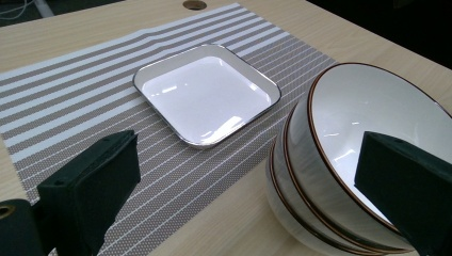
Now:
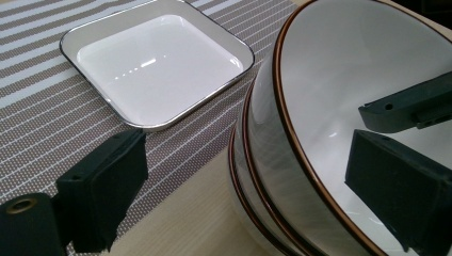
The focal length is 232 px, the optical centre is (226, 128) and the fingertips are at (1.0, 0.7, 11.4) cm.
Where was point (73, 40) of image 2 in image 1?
[141, 75]
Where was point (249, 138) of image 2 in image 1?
[289, 154]
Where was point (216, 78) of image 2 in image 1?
[251, 108]
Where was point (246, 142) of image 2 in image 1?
[287, 157]
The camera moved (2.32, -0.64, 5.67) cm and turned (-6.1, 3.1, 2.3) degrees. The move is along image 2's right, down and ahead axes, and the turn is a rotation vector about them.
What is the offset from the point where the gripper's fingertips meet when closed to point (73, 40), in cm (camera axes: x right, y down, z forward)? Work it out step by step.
In image 1: (141, 75)
Lens distortion: small
Without the rotation = (141, 75) rotated by (6.1, -3.1, -2.3) degrees = (121, 51)
Disparity in x = 121 - 73 = 48 px
Pixels from centre = 121 - 226 = -105 px
Depth = (focal length * move right - pixels from centre * move ahead) / disparity = (232 * 2.32 - (-105) * 5.67) / 48 = (538.24 - (-595.35)) / 48 = 1133.59 / 48 = 23.6 cm
Right of the camera: about -15.8 cm
Down from the camera: about -9.0 cm
Offset = (right, down, depth) - fingertips = (-15.8, -9.0, 23.6) - (1.0, 0.7, 11.4) = (-16.8, -9.7, 12.2) cm
Between the fingers? no
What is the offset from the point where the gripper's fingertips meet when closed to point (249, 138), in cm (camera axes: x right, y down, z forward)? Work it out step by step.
In image 1: (289, 154)
Lens distortion: small
Without the rotation = (289, 154) rotated by (6.1, -3.1, -2.3) degrees = (276, 127)
Disparity in x = 276 - 249 = 27 px
Pixels from centre = 276 - 226 = 50 px
Depth = (focal length * move right - pixels from centre * move ahead) / disparity = (232 * 2.32 - 50 * 5.67) / 27 = (538.24 - 283.5) / 27 = 254.74 / 27 = 9.4 cm
Right of the camera = (x - centre x) * depth / focal length = (249 - 226) * 9.4 / 232 = 0.9 cm
Down from the camera = (y - centre y) * depth / focal length = (138 - 128) * 9.4 / 232 = 0.4 cm
Offset = (right, down, depth) - fingertips = (0.9, 0.4, 9.4) - (1.0, 0.7, 11.4) = (-0.1, -0.3, -2.0) cm
Between the fingers? yes
